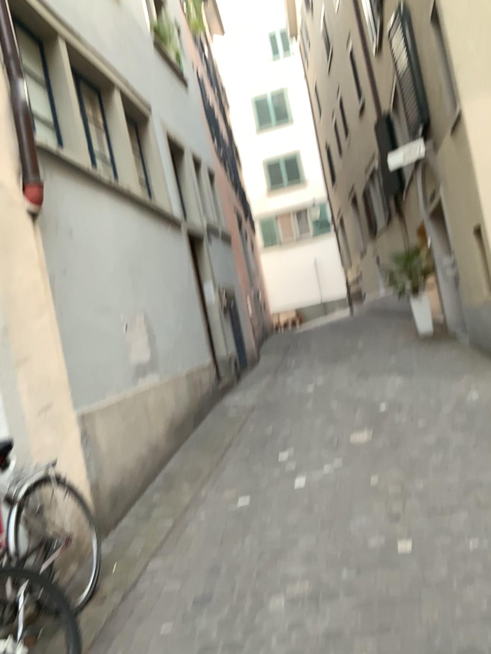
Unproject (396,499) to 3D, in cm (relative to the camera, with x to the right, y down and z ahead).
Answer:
(91, 104, 380)

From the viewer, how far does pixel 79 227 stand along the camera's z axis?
4741mm

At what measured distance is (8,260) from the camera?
3.56m

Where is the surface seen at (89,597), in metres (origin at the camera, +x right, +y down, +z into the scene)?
(-0.79, 1.36, 3.17)

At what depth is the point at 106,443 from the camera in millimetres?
4494

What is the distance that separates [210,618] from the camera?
2.84 meters

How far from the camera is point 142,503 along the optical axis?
469cm

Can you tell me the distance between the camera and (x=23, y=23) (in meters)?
4.46

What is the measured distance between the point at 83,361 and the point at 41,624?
1.86 metres

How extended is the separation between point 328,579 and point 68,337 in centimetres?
229

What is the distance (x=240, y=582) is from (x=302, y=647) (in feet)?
2.30

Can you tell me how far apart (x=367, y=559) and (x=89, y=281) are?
2.82 meters

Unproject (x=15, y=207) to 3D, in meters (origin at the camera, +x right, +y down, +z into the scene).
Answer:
(-1.32, -0.68, 3.67)

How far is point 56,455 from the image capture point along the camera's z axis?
363 cm

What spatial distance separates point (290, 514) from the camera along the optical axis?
154 inches

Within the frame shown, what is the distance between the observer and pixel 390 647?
2.36m
